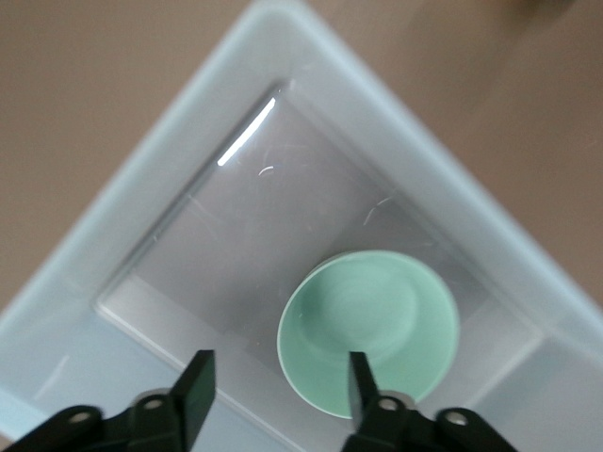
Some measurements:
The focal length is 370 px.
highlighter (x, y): Not visible.
distance from camera to the bowl: 0.278 meters.
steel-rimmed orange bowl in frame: No.
viewer distance to the point at (502, 67): 0.246 meters.
depth reading for the point at (483, 159): 0.258 meters.
